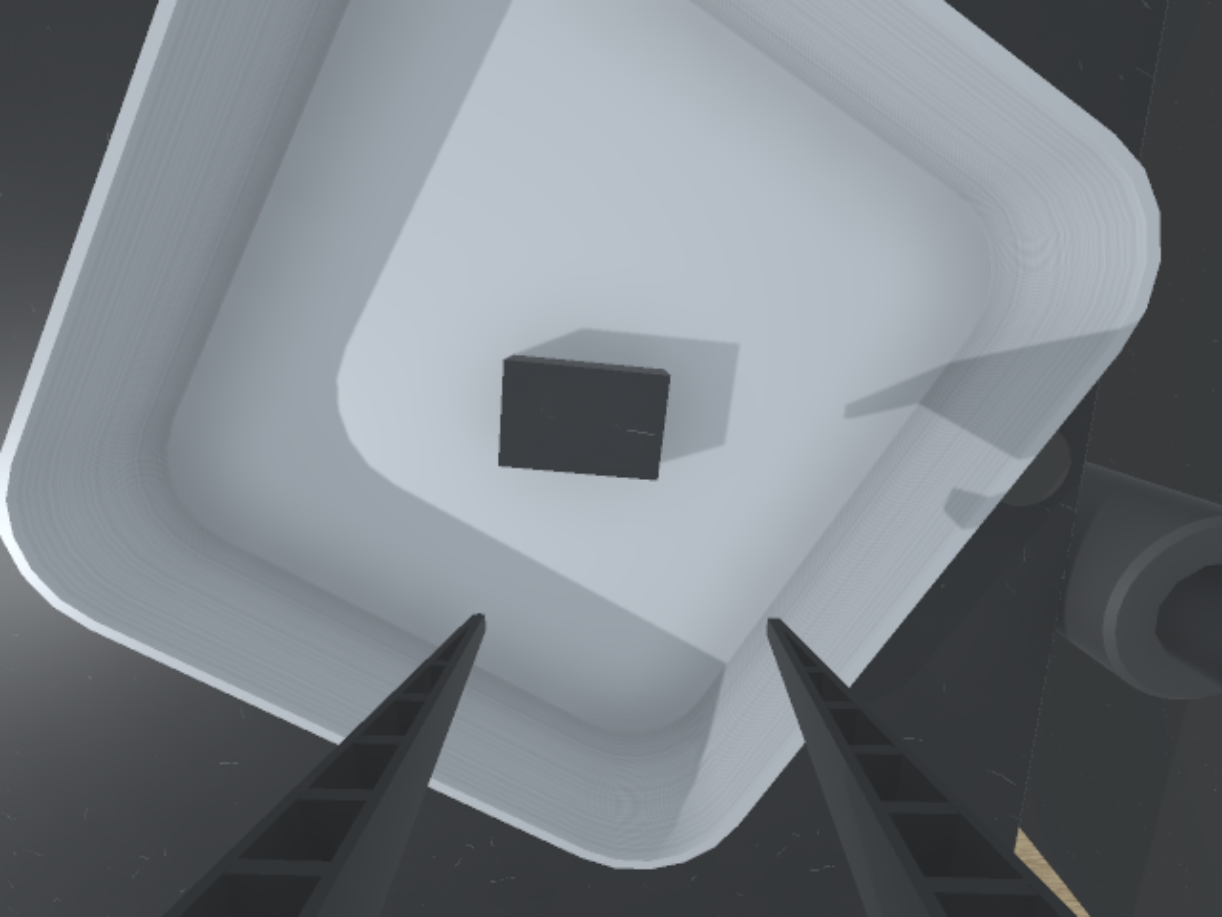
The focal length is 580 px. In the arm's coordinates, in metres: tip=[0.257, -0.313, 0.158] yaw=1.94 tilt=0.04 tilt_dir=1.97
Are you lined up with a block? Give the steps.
Block: at (583, 417)
Spot straight below the gripper: (617, 503)
Error right in the picture ≈ -0.013 m
Error up in the picture ≈ 0.043 m
Picture right, in the arm's axes = (cos(yaw), sin(yaw)) = (cos(1.94), sin(1.94)) = (-0.361, 0.933)
Picture up, in the arm's axes = (-sin(yaw), cos(yaw)) = (-0.933, -0.361)
Move = error right × picture right + error up × picture up = -0.013 × (-0.361, 0.933) + 0.043 × (-0.933, -0.361) = (-0.035, -0.028) m
New position = tip + move = (0.257, -0.313) + (-0.035, -0.028) = (0.222, -0.341) m
Length of the move = √((-0.035)² + (-0.028)²) = 0.045 m
Lined up (within 0.02 m)? 0.045 ≥ 0.02, so no
